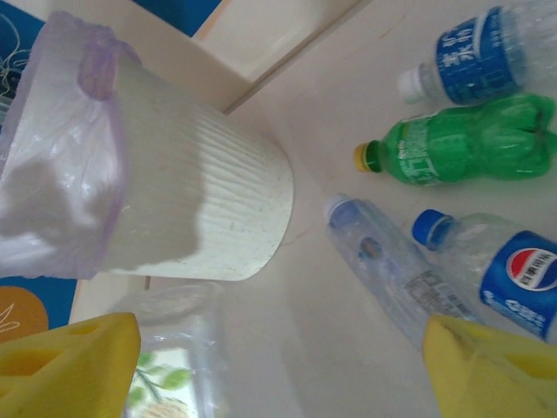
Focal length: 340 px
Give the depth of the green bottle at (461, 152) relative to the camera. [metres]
0.246 metres.
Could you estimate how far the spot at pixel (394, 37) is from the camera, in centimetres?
39.4 centimetres.
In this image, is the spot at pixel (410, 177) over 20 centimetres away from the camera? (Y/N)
Y.
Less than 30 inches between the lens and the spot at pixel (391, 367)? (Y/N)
Y.
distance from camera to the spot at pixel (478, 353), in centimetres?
7.0 centimetres.
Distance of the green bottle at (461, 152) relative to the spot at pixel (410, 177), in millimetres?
49 millimetres.
